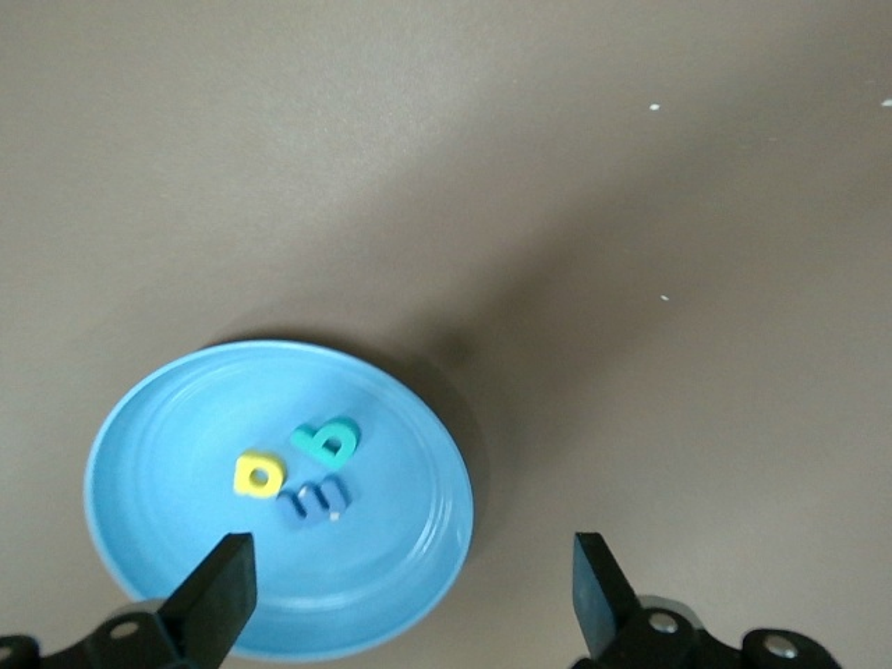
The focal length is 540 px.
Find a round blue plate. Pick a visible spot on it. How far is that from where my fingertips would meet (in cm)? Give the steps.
Where the fingertips would meet: pixel (416, 545), depth ≈ 16.4 cm
Round blue plate: pixel (154, 417), depth ≈ 26.8 cm
Forward = object depth − fingertip depth = 26.8 − 16.4 = 10.4 cm
Right of the fingertips ≈ -13.8 cm
Down from the fingertips ≈ -2.4 cm
Total distance = √(forward² + right² + down²) = √(10.4² + (-13.8)² + (-2.4)²) = 17.4 cm
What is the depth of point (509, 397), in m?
0.291
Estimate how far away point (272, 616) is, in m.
0.315
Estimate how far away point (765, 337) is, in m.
0.288
